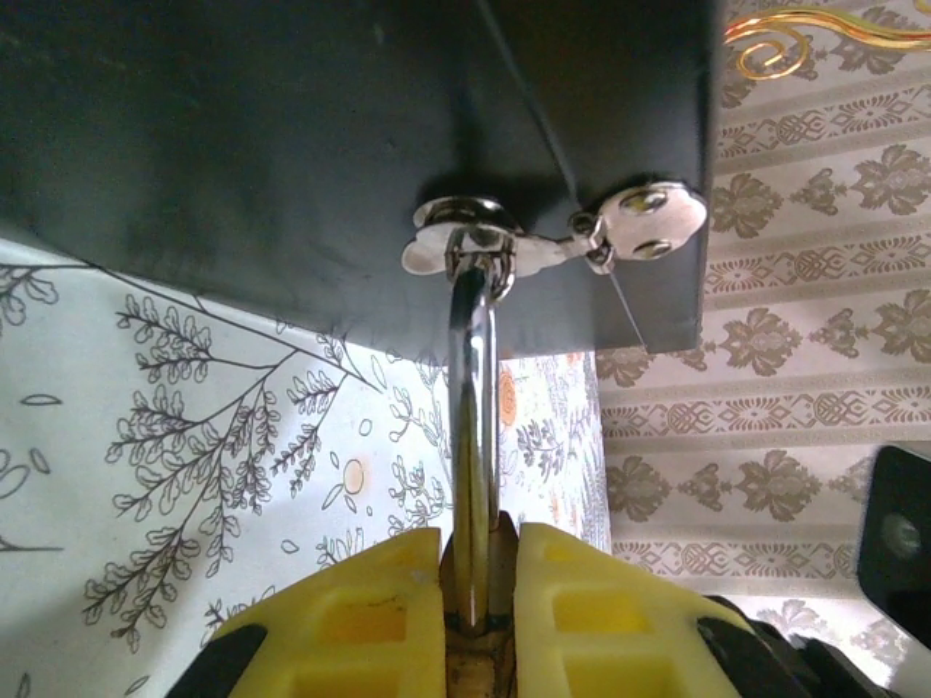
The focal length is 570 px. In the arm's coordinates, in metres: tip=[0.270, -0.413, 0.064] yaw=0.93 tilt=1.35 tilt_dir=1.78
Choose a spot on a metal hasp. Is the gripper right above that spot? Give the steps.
Metal hasp: pixel (480, 247)
Where the gripper would land: (255, 560)
Gap right in the image: about -0.036 m, ignoring height (the point only appears right of the landing spot because of the viewpoint)
Gap up in the image: about 0.035 m
Image right, in the arm's axes = (cos(yaw), sin(yaw)) = (cos(0.93), sin(0.93)) = (0.598, 0.802)
Image up, in the arm's axes = (-sin(yaw), cos(yaw)) = (-0.802, 0.598)
Move = gap right * image right + gap up * image up = -0.036 * (0.598, 0.802) + 0.035 * (-0.802, 0.598) = (-0.050, -0.008) m
Goal = tip + move = (0.270, -0.413) + (-0.050, -0.008) = (0.220, -0.421) m
Length of the move = sqrt((-0.050)^2 + (-0.008)^2) = 0.051 m
Lined up (within 0.02 m)? 0.051 >= 0.02, so no
